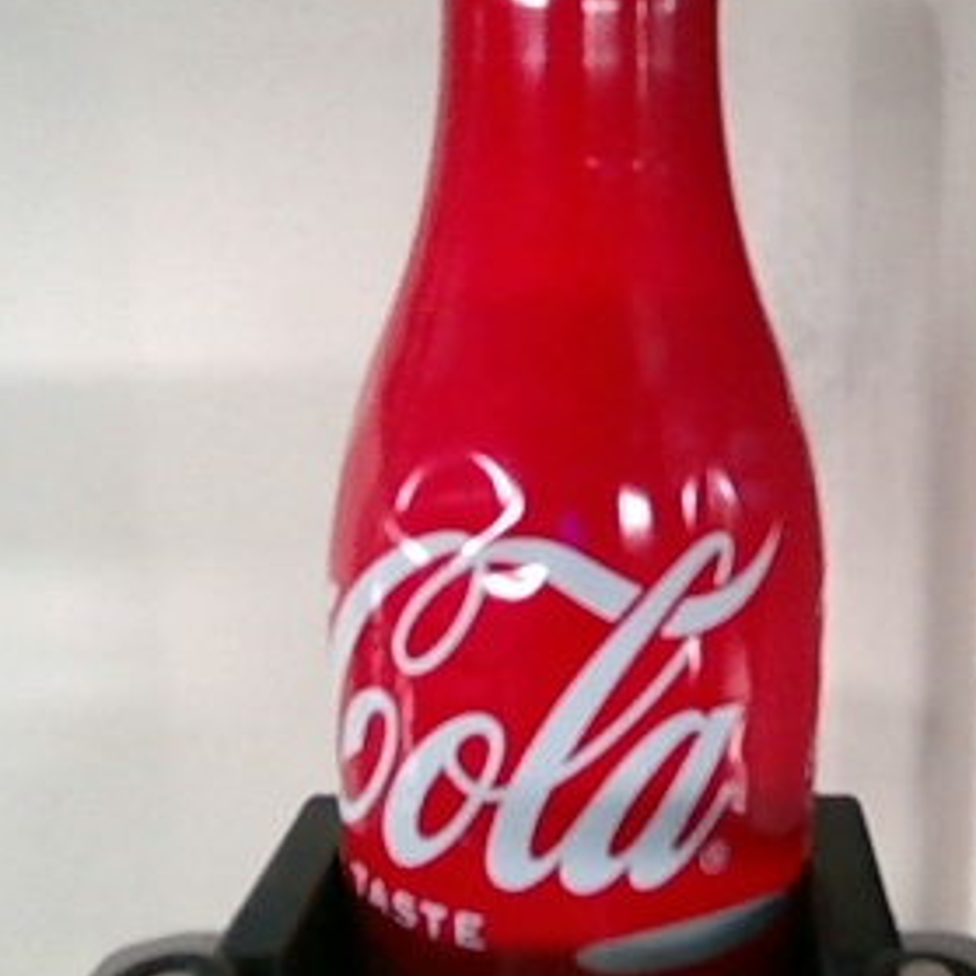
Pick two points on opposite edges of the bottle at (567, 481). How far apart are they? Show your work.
Physical size ~ 4.4 cm
Edges: (344, 481), (813, 481)
Size in the image = 813 - 344 = 469 px
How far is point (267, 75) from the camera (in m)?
0.228
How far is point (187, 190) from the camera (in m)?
0.232
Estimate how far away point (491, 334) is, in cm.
11.7
